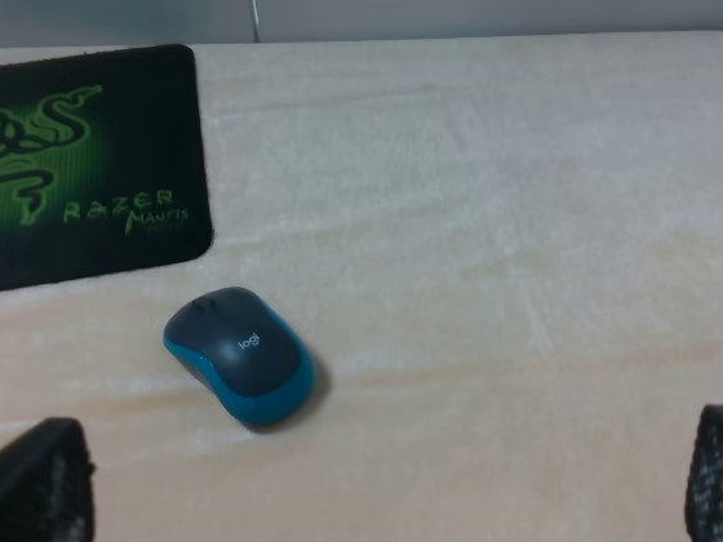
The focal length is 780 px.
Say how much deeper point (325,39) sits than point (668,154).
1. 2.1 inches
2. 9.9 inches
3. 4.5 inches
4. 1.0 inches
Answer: 3
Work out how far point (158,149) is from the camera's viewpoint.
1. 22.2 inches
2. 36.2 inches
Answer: 1
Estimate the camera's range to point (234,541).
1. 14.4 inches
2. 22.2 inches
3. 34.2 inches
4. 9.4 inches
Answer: 1
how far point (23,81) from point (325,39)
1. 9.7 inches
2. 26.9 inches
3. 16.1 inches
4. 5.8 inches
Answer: 1
